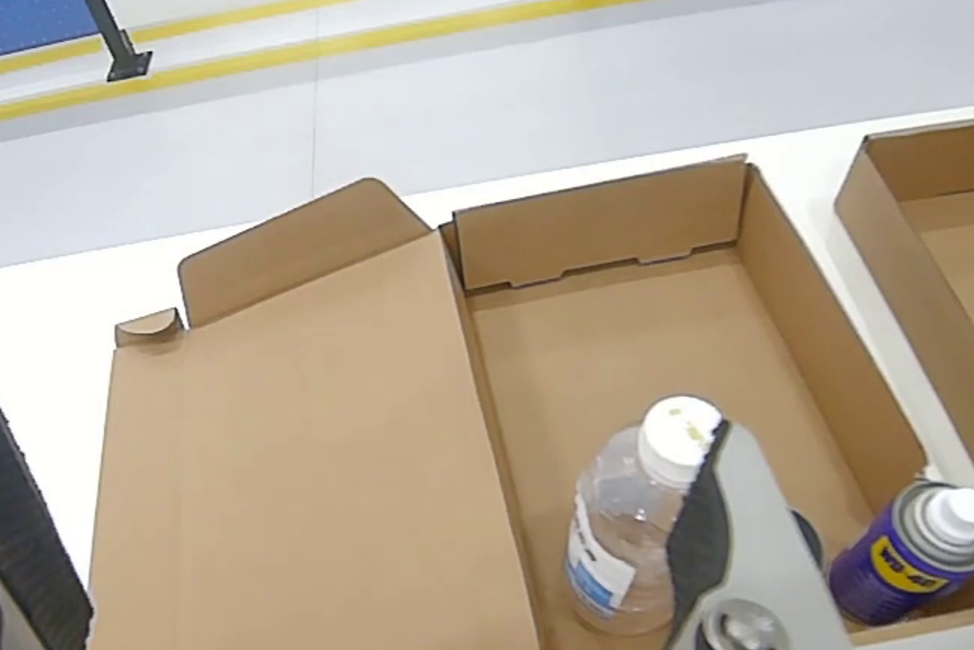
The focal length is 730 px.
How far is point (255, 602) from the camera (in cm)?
41.7
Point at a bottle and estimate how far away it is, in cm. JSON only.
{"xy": [630, 495], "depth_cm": 29.5}
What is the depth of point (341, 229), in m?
0.500
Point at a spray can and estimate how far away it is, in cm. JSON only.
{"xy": [932, 540], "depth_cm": 30.6}
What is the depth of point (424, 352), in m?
0.454
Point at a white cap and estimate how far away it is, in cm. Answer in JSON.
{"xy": [677, 435], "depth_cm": 26.6}
